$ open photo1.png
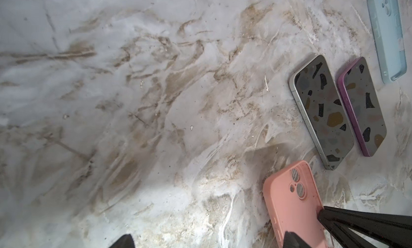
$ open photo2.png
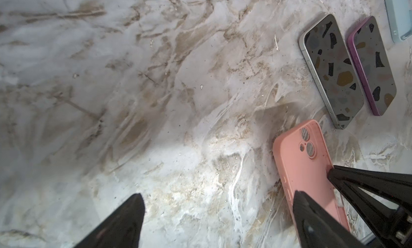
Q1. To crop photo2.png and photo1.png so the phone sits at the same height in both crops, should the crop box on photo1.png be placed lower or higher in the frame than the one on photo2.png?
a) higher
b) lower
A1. b

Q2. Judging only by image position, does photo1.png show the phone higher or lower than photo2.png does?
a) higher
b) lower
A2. b

